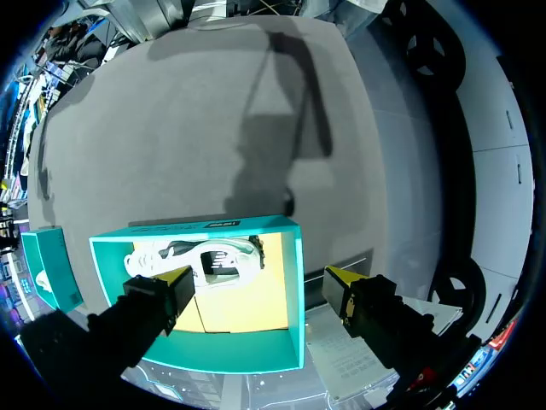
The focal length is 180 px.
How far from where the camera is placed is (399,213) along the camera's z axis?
1.280 ft

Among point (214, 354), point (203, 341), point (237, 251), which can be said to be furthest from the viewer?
point (203, 341)

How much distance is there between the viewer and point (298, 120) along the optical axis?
0.358 m

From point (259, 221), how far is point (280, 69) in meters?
0.361

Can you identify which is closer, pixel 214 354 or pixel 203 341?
pixel 214 354

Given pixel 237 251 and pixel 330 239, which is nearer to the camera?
pixel 237 251

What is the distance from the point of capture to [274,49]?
34.3 centimetres

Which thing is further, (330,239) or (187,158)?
(330,239)

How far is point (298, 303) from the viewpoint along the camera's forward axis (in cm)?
24.3

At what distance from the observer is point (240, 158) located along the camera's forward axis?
13.92 inches

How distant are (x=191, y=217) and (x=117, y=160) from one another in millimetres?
264

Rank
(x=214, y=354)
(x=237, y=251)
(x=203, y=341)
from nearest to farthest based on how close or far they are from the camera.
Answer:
(x=237, y=251), (x=214, y=354), (x=203, y=341)

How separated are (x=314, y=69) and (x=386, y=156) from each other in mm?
288

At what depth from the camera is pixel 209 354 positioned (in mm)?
286

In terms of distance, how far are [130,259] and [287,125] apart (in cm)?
44.8

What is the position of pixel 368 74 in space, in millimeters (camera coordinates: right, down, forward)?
(300, -382, 366)

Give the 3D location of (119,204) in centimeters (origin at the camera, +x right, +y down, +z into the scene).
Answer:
(-36.3, 0.1, 33.7)

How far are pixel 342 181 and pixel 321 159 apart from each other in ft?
0.224

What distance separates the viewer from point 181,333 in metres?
0.343

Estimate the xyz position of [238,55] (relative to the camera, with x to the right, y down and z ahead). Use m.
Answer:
(-0.073, -0.378, 0.338)

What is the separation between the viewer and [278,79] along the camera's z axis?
1.146 ft

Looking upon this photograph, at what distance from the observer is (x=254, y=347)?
31.4 cm

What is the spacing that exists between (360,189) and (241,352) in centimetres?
45.9
